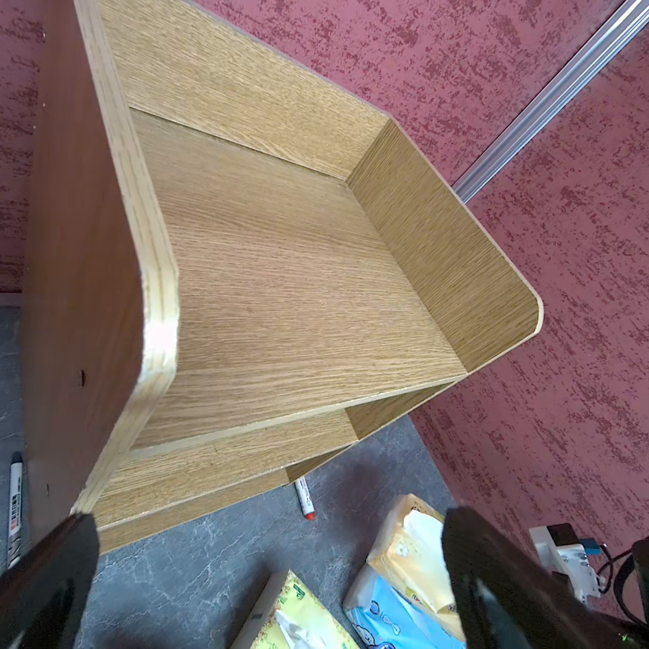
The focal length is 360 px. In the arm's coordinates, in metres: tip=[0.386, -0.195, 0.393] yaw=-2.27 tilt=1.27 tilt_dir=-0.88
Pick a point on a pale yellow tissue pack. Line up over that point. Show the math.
Pale yellow tissue pack: pixel (406, 557)
Going straight down, the gripper lands at: (67, 644)
Offset right in the image ≈ 0.342 m
Offset up in the image ≈ 0.078 m
Image right, in the arm's axes = (cos(yaw), sin(yaw)) = (cos(-2.27), sin(-2.27)) = (-0.644, -0.765)
Image up, in the arm's axes = (-sin(yaw), cos(yaw)) = (0.765, -0.644)
Move = offset right * image right + offset up * image up = 0.342 * (-0.644, -0.765) + 0.078 * (0.765, -0.644) = (-0.161, -0.312) m
Goal = tip + move = (0.386, -0.195) + (-0.161, -0.312) = (0.225, -0.507) m
Distance to move = sqrt((-0.161)^2 + (-0.312)^2) = 0.351 m
Lined up before the move (within 0.02 m)? 0.351 >= 0.02, so no
